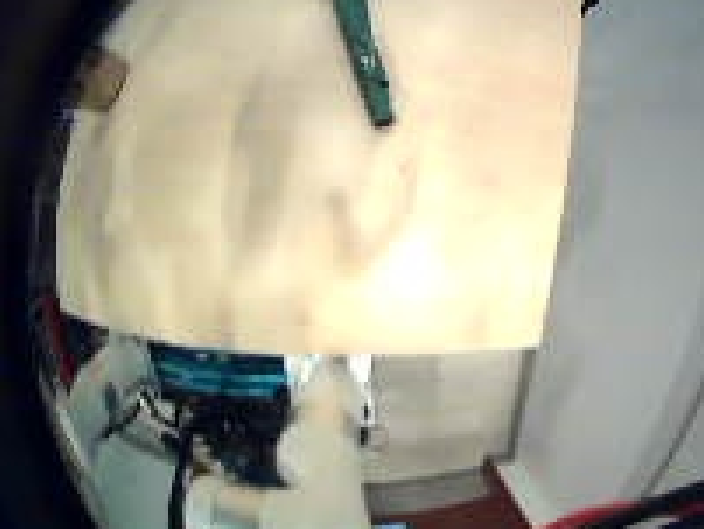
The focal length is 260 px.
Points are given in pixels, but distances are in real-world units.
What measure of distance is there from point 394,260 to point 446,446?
136.6 cm

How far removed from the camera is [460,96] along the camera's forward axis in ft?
1.03

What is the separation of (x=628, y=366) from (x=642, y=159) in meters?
0.68

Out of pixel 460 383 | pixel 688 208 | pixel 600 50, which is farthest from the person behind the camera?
pixel 460 383

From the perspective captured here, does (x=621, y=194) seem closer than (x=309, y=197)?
No

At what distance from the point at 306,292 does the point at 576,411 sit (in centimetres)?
106.6

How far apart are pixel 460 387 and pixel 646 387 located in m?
0.87

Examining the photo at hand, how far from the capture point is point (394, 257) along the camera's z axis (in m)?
0.36

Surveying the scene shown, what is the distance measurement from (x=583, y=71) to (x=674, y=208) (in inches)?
30.09

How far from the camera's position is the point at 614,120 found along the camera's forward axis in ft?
1.68

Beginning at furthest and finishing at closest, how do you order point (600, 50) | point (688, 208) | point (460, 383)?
point (460, 383)
point (600, 50)
point (688, 208)

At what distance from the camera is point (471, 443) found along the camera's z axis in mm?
1197

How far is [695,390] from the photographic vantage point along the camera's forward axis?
0.669 ft

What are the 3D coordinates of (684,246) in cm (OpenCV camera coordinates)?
(78.0, -6.1, 28.0)

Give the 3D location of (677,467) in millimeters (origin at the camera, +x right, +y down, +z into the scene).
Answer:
(749, 595, 190)

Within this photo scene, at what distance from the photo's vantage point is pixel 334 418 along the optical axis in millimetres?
298

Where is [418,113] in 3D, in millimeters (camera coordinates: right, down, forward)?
(70, -201, 325)

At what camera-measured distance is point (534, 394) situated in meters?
0.97

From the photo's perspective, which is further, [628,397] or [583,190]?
[583,190]

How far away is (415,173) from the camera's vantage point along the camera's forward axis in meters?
0.34

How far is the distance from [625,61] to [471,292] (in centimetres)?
103.6

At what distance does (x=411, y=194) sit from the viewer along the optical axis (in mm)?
344
